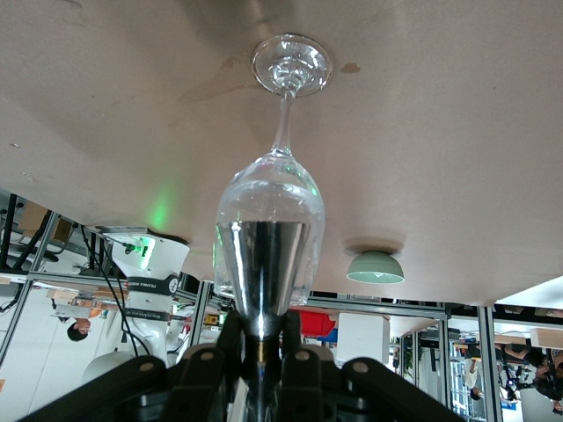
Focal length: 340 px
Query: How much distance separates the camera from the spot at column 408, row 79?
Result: About 290 millimetres
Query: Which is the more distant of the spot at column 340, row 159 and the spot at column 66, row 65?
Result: The spot at column 340, row 159
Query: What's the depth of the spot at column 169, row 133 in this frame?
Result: About 414 millimetres
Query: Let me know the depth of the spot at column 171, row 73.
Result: About 316 millimetres
